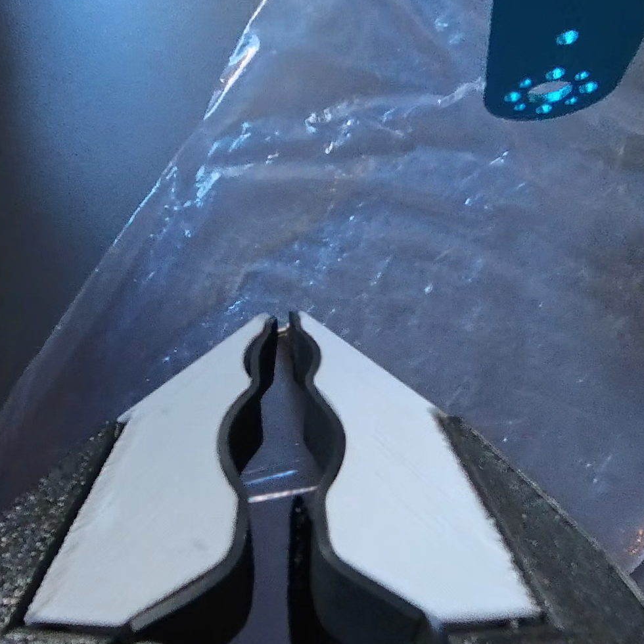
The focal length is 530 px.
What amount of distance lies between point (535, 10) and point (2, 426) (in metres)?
0.180

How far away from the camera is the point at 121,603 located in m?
0.060

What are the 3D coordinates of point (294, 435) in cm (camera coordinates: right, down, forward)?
(-0.9, 3.5, 15.6)

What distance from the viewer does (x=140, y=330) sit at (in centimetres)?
16.5

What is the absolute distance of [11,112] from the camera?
0.178 metres

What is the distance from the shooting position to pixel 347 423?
0.094 meters

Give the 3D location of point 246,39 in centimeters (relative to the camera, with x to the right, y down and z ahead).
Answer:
(-2.4, -8.4, 17.0)

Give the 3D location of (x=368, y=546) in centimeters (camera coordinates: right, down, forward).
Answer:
(0.6, 3.1, 7.0)

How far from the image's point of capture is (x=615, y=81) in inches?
4.56

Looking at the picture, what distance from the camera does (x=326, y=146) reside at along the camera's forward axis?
0.164m

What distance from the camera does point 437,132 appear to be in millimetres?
160

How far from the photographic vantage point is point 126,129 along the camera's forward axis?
172 mm

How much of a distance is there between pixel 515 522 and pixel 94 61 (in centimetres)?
18.2

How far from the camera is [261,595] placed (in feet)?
0.496
